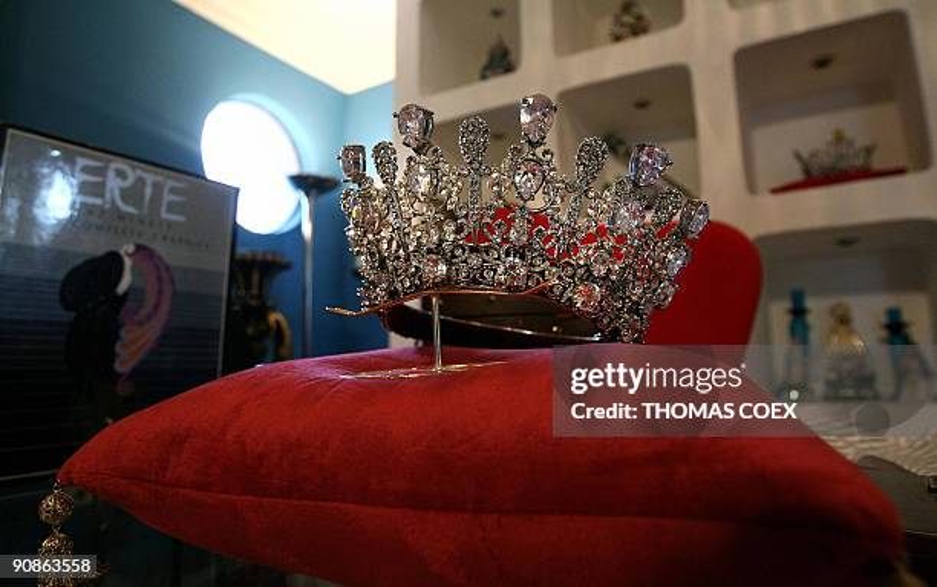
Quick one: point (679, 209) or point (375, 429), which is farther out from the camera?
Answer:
point (679, 209)
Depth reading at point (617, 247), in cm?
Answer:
31.1cm
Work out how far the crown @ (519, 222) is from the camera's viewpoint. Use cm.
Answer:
30.2cm
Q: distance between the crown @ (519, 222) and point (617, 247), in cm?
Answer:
5.4cm
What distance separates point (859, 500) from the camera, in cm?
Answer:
17.1cm
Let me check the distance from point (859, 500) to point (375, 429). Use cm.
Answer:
15.3cm
